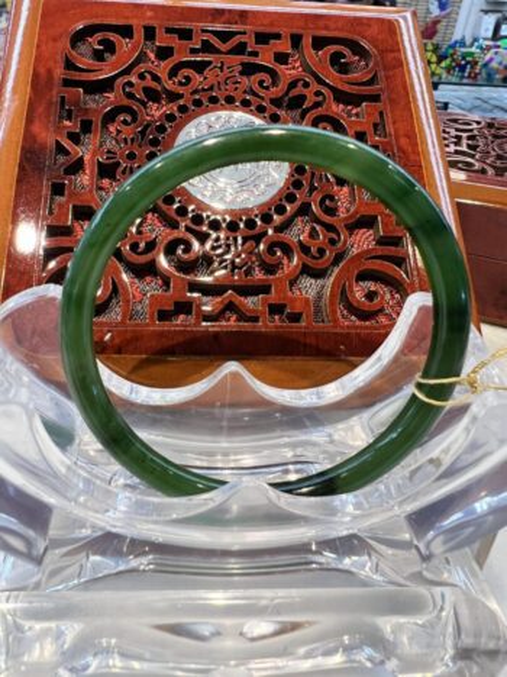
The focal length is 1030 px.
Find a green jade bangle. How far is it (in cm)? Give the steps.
Position in the image: (296, 152)
Endpoints: (61, 329), (464, 266)
Size in pixels = sqrt((464 - 61)^2 + (329 - 266)^2) = 408 px
Real size ≈ 7.2 cm
Distance = focal length * real size / size in pixels = 1030 * 7.2 / 408 = 18.2 cm
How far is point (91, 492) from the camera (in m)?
0.183
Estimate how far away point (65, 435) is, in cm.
21.3
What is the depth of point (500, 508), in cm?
18.3
